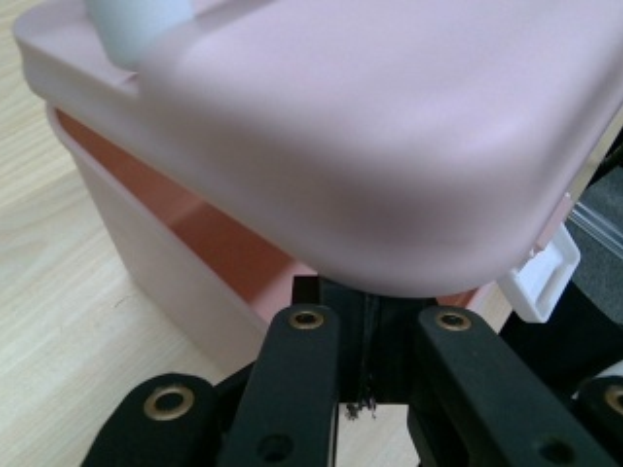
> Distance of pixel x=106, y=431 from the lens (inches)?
Approx. 2.1 in
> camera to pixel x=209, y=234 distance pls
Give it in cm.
Approx. 26.8 cm
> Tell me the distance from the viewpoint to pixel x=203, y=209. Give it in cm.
Approx. 27.5 cm
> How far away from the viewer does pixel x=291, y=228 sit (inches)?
Approx. 3.3 in
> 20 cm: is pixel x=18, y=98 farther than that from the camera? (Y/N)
Y
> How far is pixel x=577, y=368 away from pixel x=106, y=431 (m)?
Approx. 0.388 m
